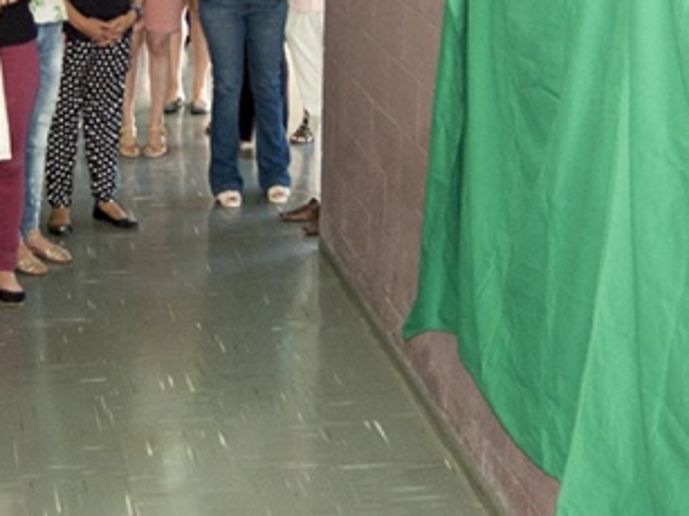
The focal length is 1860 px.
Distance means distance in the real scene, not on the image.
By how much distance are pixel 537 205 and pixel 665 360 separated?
2.62 feet

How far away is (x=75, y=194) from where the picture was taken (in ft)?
24.2

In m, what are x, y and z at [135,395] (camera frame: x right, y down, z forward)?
(-0.62, 0.41, 5.51)

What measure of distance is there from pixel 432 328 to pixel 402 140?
27.1 inches

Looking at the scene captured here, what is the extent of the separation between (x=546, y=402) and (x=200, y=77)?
4682 millimetres

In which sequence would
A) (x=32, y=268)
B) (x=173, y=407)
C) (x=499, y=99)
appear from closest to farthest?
(x=499, y=99) → (x=173, y=407) → (x=32, y=268)

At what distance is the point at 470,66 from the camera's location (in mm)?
4628

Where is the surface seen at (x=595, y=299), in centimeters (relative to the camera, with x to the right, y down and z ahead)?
(50, 8, 378)

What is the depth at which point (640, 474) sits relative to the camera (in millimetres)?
3679

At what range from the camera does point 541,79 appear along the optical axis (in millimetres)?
4185

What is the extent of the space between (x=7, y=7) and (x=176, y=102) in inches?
108

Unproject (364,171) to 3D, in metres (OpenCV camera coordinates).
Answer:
(0.07, -0.28, 6.13)

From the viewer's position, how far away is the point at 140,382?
18.4ft

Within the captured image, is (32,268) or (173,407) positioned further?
(32,268)

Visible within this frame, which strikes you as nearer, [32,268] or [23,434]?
[23,434]

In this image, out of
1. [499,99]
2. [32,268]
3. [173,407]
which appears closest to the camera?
[499,99]

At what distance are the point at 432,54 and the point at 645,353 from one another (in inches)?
72.7

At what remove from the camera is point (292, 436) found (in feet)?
17.3

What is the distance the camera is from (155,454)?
16.8 feet

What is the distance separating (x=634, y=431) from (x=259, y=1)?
3.80 metres

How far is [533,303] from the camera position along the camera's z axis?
171 inches

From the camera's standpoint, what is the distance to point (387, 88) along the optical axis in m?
5.78
